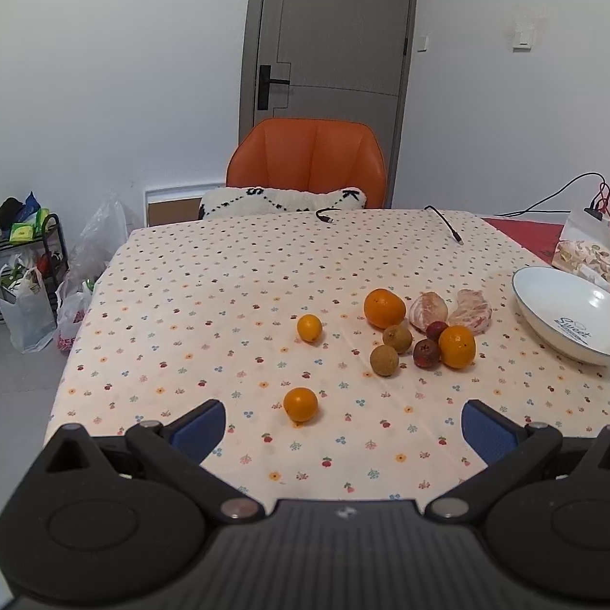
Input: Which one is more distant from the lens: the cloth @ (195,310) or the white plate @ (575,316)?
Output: The white plate
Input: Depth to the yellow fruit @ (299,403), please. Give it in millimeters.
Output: About 252 mm
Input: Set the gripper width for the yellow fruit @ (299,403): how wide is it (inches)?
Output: About 1.0 in
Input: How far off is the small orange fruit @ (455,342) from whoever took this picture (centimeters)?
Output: About 31.1 cm
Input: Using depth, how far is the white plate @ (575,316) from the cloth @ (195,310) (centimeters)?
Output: About 48.4 cm
